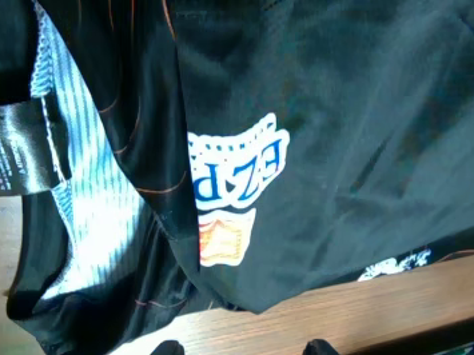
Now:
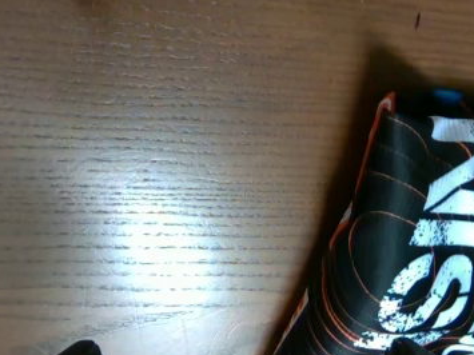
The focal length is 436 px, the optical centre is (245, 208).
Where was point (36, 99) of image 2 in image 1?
out of view
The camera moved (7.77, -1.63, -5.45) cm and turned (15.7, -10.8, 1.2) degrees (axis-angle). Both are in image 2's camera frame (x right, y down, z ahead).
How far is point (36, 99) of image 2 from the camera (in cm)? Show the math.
In image 1: out of view, so can't triangulate
Depth by eye ≈ 15.8 cm
